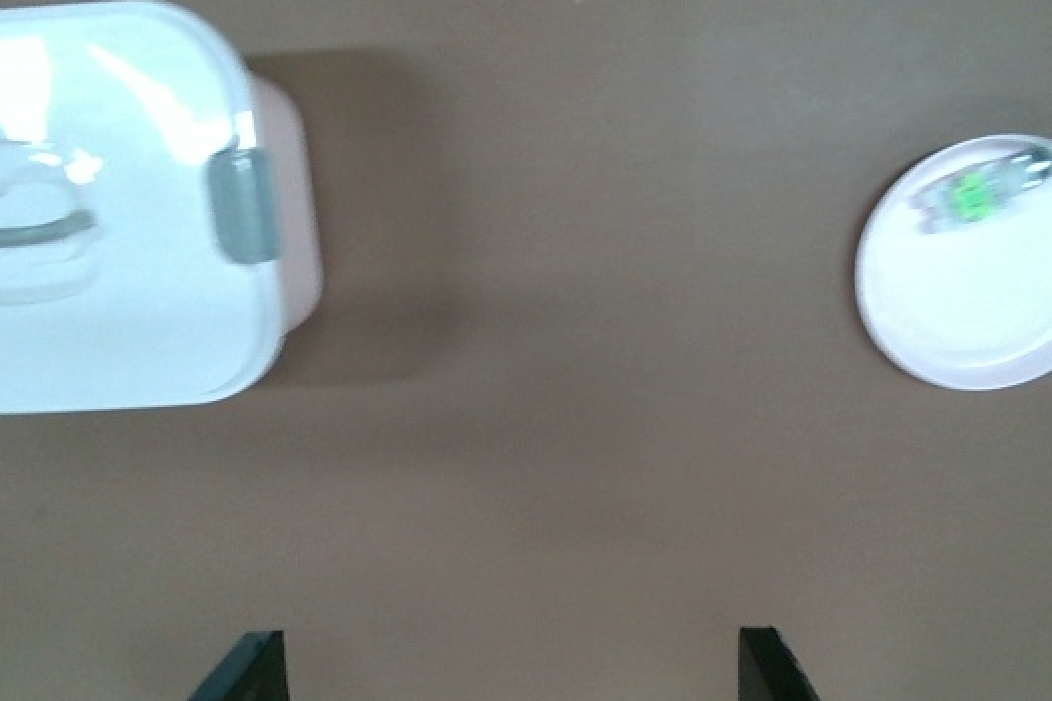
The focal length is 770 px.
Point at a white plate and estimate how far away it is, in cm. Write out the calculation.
Position in the image: (981, 306)
Edges: (992, 136), (992, 388)
Apparent size = 388 - 136 = 252 px
True size ~ 18.4 cm
Depth = focal length * true size / apparent size = 770 * 18.4 / 252 = 56.2 cm
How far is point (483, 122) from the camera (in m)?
0.577
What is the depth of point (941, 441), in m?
0.600
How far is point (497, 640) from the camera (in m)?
0.676
